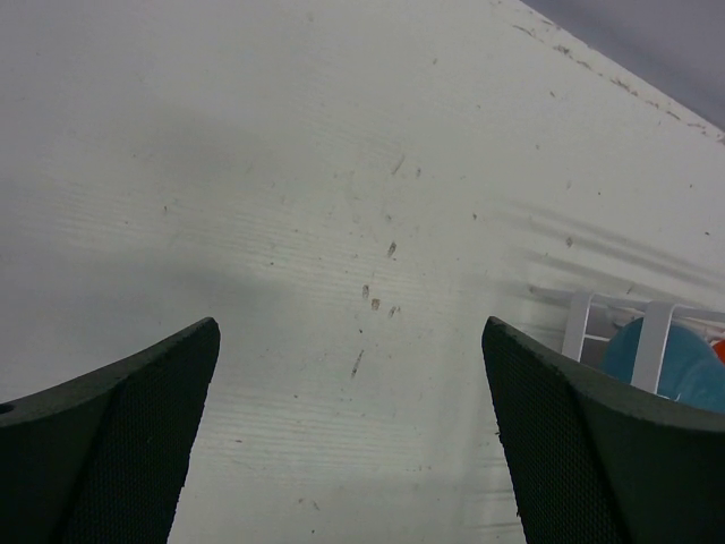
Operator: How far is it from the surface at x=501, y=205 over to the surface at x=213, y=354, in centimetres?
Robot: 24.6
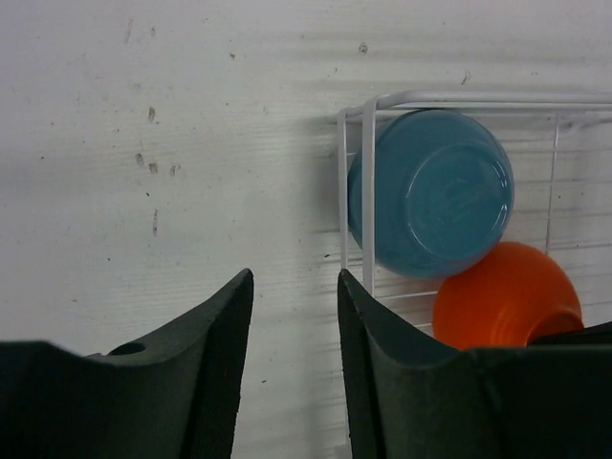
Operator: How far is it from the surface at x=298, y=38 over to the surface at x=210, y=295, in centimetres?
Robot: 20.7
